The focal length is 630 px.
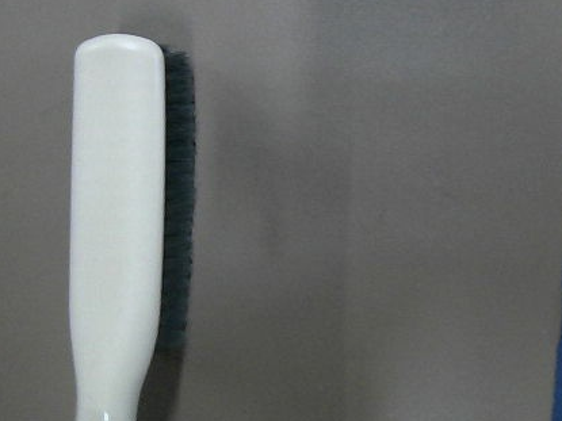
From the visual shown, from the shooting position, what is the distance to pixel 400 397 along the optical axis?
309 millimetres

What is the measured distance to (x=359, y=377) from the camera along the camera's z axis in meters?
0.312

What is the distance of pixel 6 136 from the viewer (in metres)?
0.339

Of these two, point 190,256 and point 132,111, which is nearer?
point 132,111

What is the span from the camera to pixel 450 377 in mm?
305

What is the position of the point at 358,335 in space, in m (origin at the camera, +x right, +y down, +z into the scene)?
(0.038, 0.062, 0.312)

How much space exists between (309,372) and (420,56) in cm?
16.7

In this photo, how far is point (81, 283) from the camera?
30.1cm

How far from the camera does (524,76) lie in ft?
0.972

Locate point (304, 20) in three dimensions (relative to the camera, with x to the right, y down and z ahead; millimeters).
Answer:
(12, -96, 313)

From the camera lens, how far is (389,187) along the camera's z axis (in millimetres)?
308

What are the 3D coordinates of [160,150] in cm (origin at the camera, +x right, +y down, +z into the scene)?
(-5.7, -2.8, 29.8)

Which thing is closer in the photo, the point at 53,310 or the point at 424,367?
the point at 424,367

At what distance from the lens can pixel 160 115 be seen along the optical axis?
0.297 meters

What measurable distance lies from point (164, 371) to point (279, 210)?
0.101m

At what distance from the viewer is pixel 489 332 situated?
0.990ft

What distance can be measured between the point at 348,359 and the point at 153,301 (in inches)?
3.91

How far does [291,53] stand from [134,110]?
83mm

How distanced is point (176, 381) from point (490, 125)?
0.668ft

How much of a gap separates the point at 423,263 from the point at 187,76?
152mm
